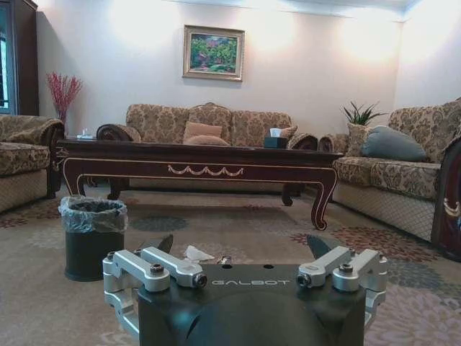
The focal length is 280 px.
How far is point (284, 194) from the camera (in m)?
2.541
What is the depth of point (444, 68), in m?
3.201
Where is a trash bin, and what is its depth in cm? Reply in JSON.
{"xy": [95, 223], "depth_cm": 102.0}
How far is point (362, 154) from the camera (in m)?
2.445
